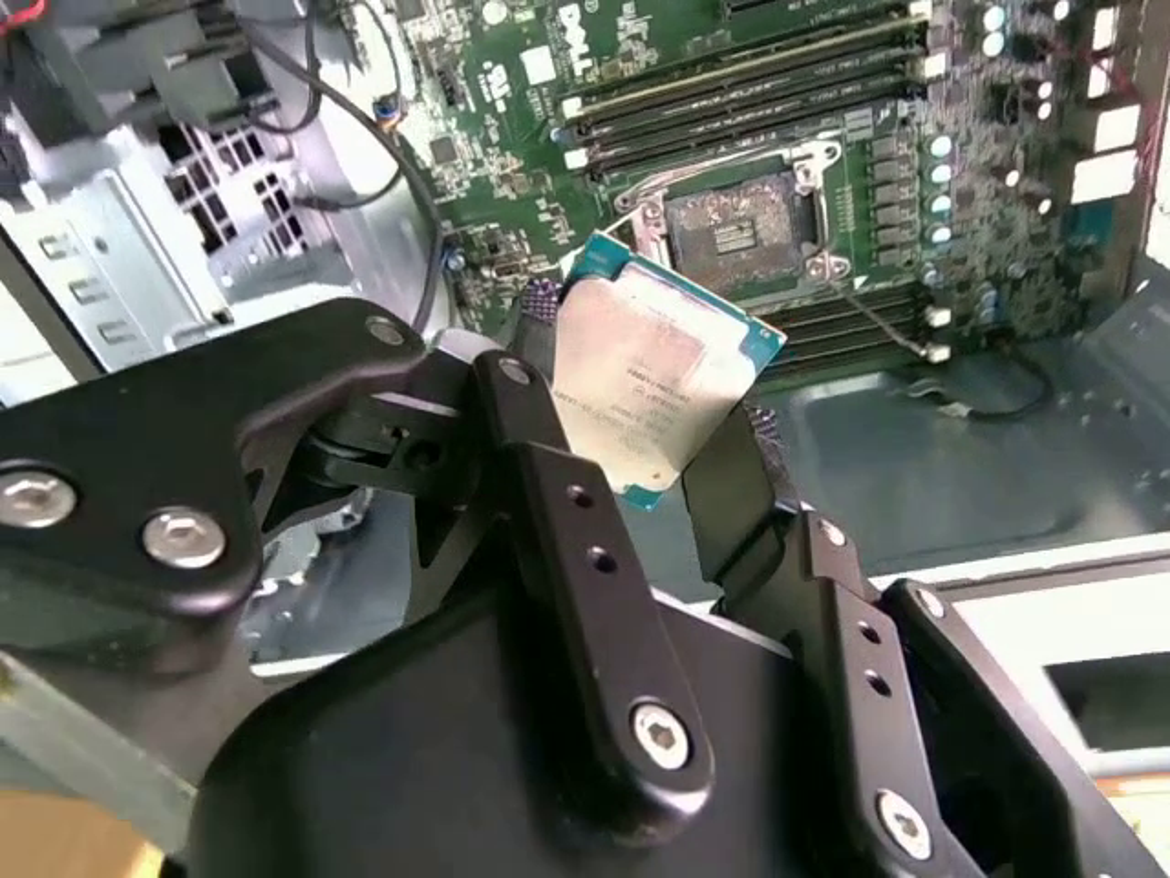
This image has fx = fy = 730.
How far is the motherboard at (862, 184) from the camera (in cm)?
31.2
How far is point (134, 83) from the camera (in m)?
0.248
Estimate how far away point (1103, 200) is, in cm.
31.1
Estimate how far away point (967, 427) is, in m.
0.335
